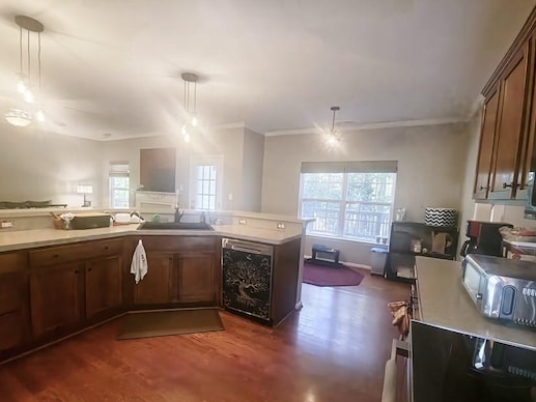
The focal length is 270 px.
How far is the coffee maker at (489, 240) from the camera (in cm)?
192.6
